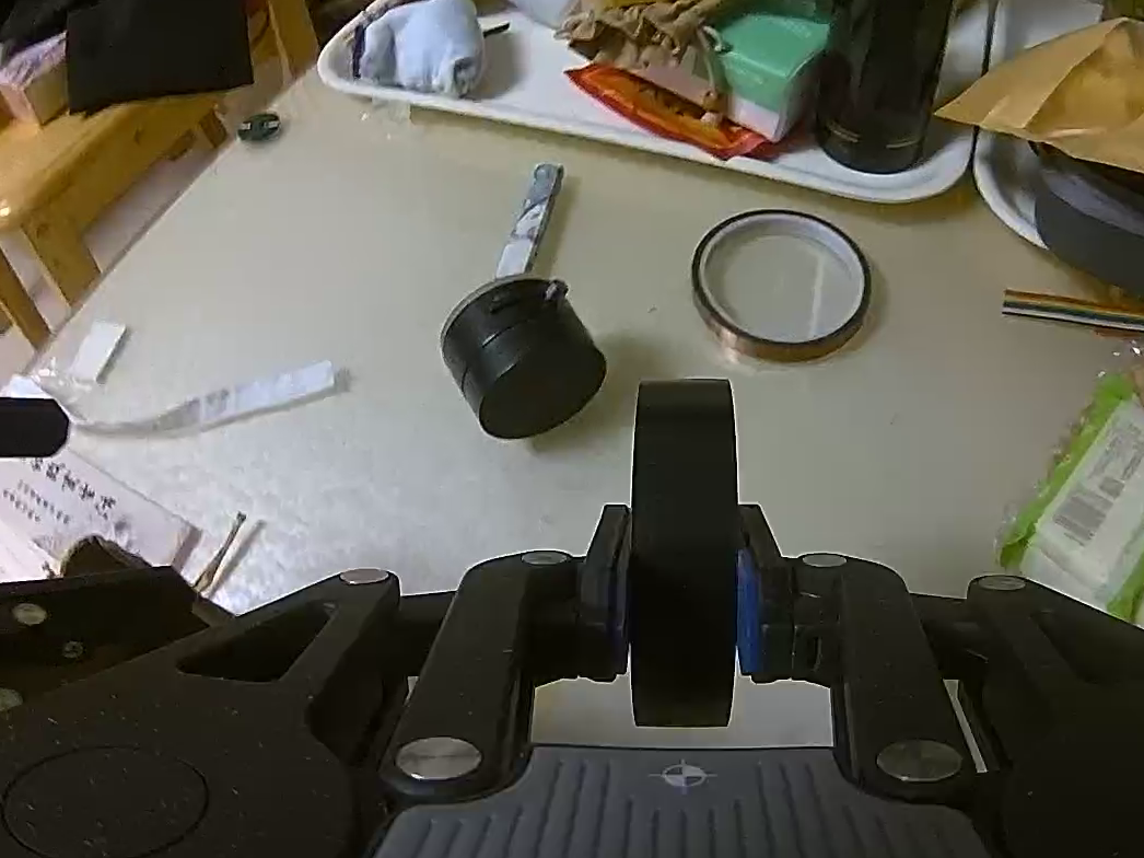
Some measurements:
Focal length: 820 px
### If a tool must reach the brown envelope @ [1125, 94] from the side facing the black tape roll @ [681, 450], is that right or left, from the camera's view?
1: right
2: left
2

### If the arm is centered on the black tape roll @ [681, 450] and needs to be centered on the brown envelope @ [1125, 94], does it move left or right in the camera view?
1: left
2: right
2

